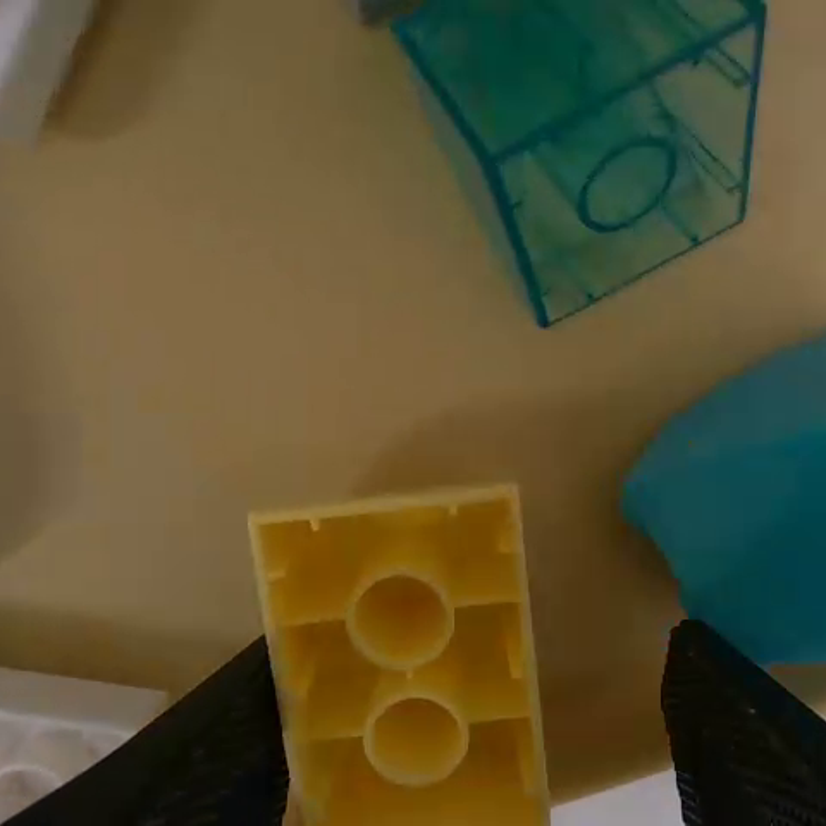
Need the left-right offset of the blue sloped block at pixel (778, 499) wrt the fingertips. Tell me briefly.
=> 3.4cm to the right, approximately.
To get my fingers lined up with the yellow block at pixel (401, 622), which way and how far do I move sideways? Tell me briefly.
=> Probably 1.0cm to the left.
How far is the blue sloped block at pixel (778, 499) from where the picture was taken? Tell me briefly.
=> Somewhere near 7.8cm.
